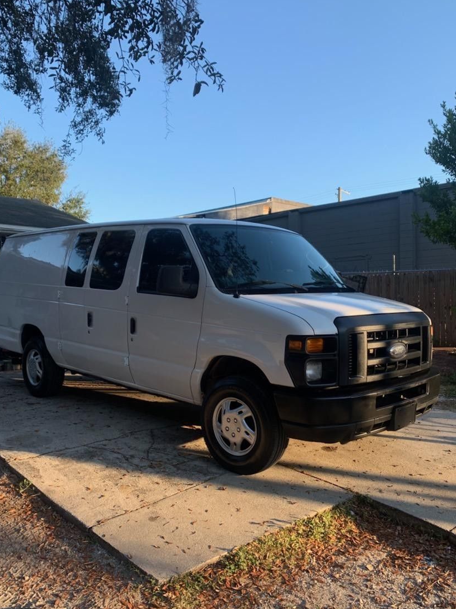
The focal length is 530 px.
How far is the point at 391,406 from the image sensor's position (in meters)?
4.09

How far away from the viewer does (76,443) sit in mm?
5065

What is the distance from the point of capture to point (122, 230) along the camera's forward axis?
565cm

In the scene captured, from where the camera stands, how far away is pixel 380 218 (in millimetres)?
18495

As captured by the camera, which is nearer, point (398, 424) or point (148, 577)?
point (148, 577)

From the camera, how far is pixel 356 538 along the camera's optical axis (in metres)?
3.49

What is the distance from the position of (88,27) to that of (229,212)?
1810cm

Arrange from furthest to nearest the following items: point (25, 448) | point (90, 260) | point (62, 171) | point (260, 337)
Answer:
point (62, 171)
point (90, 260)
point (25, 448)
point (260, 337)

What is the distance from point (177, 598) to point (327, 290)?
295cm

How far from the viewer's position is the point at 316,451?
5.02 meters

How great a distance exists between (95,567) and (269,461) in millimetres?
1534

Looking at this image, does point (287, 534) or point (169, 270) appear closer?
point (287, 534)

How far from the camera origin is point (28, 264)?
7.18 meters

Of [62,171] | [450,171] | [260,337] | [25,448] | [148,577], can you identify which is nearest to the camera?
[148,577]

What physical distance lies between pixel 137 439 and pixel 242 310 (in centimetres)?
191

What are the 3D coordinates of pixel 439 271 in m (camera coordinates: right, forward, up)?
(4.67, 11.67, 0.73)

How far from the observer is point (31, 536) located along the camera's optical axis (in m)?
3.47

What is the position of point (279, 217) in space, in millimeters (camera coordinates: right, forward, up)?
(2130, 21836, 3537)

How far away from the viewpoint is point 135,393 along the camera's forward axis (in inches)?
291

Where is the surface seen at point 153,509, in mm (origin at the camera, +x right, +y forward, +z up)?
(-527, 3708, -1450)

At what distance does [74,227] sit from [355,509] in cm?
454

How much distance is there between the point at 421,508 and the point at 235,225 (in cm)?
295

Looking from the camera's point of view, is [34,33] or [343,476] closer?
[343,476]
